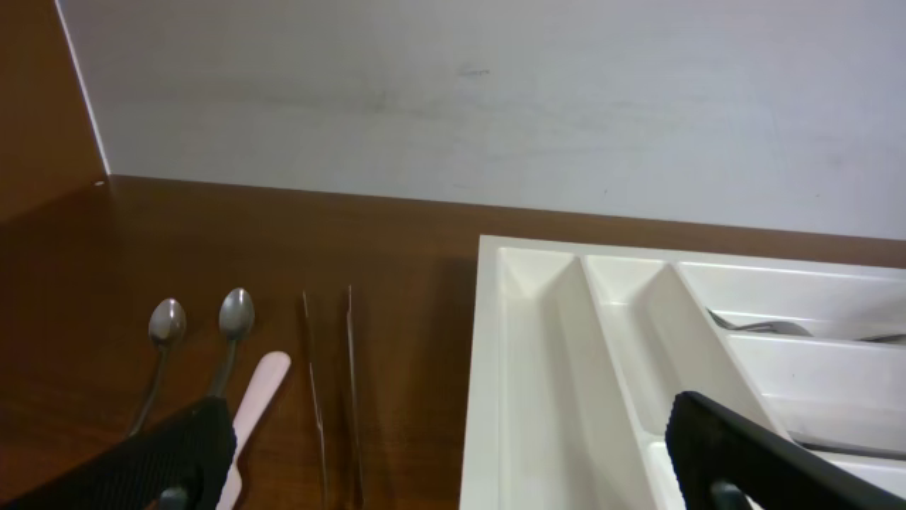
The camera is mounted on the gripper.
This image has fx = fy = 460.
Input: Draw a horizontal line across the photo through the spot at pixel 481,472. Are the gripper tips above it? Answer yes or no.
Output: Yes.
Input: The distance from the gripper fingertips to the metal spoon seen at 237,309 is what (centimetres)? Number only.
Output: 32.8
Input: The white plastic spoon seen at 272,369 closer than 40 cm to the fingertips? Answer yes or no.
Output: Yes.
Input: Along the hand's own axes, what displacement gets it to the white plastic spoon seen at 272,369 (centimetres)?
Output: left 13.3, down 14.8, forward 19.2
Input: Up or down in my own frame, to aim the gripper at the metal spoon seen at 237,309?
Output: down
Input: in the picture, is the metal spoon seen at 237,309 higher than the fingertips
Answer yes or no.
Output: Yes.
